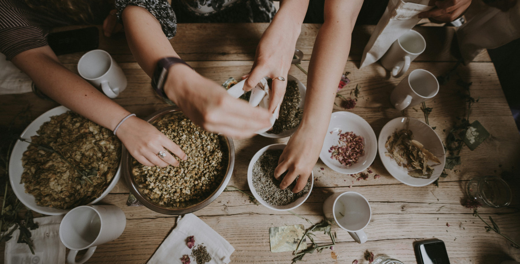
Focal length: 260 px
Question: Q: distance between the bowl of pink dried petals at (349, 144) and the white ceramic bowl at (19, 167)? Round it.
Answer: 76 centimetres or so.

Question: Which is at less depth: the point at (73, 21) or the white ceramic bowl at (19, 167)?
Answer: Should be the white ceramic bowl at (19, 167).

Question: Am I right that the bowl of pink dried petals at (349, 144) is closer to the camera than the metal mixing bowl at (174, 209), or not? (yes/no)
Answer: no

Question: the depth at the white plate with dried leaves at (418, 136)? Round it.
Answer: Close to 67 centimetres.

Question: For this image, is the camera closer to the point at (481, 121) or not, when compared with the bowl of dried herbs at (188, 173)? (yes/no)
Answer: no

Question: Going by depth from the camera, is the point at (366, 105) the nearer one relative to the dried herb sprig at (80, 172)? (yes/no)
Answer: no

